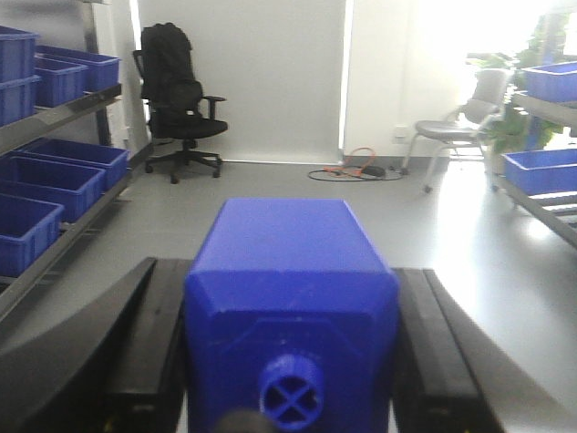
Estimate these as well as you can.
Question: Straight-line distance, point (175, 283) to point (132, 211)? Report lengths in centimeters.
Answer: Best guess: 287.1 centimeters.

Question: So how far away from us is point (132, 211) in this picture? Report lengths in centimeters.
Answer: Its depth is about 280.5 centimeters.

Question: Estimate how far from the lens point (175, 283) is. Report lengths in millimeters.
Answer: It's 98 millimeters away.

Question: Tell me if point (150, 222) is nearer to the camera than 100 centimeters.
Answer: no

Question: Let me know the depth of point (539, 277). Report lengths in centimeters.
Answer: About 217.0 centimeters.

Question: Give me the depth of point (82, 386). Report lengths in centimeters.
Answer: 6.7 centimeters, roughly.

